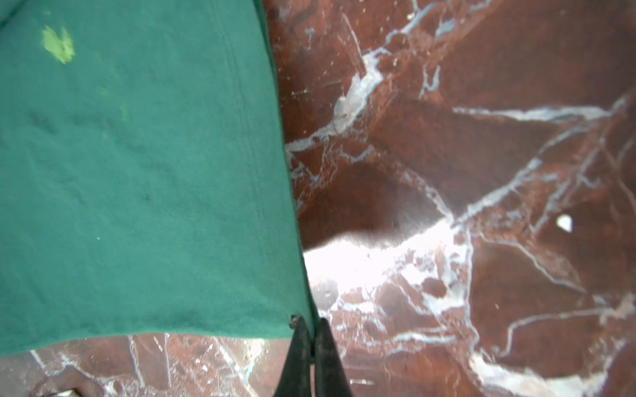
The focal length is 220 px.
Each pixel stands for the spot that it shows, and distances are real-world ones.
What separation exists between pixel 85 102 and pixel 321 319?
7.45 inches

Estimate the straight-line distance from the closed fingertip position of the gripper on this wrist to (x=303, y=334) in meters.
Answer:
0.02

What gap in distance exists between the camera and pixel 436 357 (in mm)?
141

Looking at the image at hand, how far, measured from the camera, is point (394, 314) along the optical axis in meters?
0.14

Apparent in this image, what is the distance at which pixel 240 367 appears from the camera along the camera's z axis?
188 mm

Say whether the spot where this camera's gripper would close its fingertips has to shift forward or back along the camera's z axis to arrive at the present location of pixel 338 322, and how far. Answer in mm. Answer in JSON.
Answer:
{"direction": "forward", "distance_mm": 58}

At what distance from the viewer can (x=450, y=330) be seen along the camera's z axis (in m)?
0.13

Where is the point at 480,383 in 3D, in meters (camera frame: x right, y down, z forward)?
(0.106, 0.107, 0.138)

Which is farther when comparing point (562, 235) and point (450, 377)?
point (450, 377)

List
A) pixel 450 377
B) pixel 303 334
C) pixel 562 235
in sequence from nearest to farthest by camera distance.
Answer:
pixel 303 334
pixel 562 235
pixel 450 377

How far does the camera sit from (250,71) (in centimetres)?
12.0

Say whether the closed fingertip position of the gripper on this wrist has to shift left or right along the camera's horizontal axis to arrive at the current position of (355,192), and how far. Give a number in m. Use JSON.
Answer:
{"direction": "right", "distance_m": 0.027}

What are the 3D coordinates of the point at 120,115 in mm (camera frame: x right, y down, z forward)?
(-118, -49, 139)

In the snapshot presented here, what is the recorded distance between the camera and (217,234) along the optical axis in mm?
146

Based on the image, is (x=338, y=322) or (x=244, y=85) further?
(x=338, y=322)

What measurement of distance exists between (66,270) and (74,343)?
113 mm

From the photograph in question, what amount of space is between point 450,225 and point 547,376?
10.2 centimetres

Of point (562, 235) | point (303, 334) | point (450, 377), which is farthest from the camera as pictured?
point (450, 377)

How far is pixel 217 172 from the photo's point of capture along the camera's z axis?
0.14 m

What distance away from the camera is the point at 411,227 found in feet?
0.41

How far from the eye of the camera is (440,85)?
104 mm

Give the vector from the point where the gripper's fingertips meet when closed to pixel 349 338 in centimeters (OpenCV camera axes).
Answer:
(2.9, 3.9, 5.9)

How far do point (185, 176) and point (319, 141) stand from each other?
3.36 inches

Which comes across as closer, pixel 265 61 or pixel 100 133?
pixel 265 61

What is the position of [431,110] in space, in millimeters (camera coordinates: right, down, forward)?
(59, -40, 108)

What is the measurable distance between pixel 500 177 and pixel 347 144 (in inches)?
2.96

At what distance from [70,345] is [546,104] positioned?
17.41 inches
